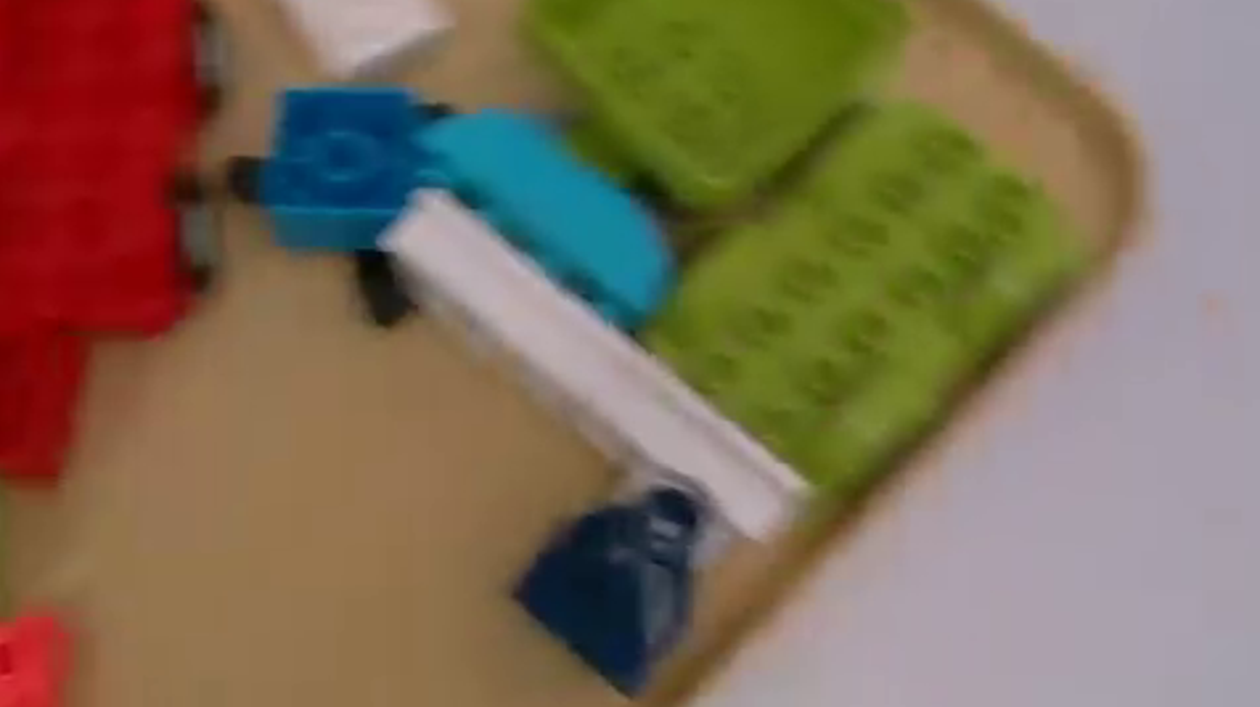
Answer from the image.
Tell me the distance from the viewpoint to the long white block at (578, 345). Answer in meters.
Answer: approximately 0.210m
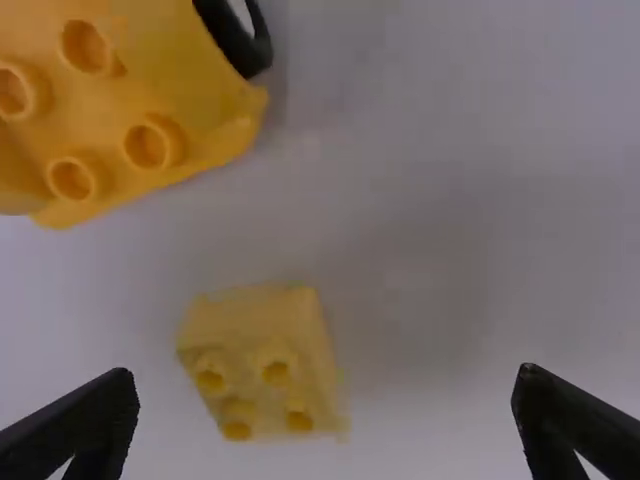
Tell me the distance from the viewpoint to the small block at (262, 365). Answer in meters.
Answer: approximately 0.091m
